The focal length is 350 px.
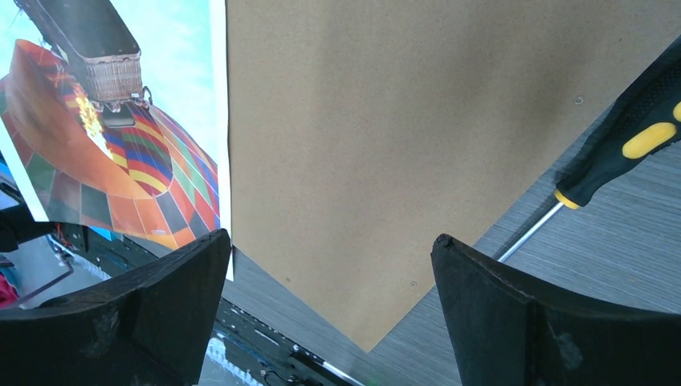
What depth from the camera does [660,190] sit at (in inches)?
7.97

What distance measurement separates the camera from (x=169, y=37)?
0.305 m

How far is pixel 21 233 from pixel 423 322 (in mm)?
630

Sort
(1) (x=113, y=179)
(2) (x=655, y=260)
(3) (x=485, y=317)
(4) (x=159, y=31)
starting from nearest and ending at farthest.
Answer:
(3) (x=485, y=317), (2) (x=655, y=260), (4) (x=159, y=31), (1) (x=113, y=179)

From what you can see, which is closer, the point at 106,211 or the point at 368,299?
the point at 368,299

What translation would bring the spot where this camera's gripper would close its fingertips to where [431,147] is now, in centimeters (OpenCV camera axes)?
(6.9, -5.2, 9.0)

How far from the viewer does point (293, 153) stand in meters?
0.297

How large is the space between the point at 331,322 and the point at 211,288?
259mm

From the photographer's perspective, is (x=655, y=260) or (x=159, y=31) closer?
(x=655, y=260)

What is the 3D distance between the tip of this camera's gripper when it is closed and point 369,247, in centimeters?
15.8

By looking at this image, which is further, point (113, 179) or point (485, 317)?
point (113, 179)

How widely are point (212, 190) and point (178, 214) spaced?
0.078 metres

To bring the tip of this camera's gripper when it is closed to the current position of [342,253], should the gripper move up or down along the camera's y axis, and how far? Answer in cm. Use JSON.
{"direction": "down", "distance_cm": 3.4}

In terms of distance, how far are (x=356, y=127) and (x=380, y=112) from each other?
0.022 meters

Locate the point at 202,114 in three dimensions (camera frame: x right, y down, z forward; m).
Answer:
(-0.127, -0.078, 0.328)

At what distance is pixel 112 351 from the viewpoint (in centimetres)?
7.3

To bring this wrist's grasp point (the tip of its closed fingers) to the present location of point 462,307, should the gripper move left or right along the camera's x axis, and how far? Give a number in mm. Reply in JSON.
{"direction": "right", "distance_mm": 44}

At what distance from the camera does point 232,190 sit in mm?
354

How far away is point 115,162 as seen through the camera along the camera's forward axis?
0.428m

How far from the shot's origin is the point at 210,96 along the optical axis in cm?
31.3

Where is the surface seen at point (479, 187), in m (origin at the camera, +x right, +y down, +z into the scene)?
(0.097, -0.007, 0.236)

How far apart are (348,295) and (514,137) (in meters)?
0.207

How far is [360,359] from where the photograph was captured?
0.369 metres

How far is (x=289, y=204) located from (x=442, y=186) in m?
0.143

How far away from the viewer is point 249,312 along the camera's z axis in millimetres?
436

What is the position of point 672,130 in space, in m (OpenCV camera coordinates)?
(0.168, -0.033, 0.172)

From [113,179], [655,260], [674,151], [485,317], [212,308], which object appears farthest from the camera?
[113,179]
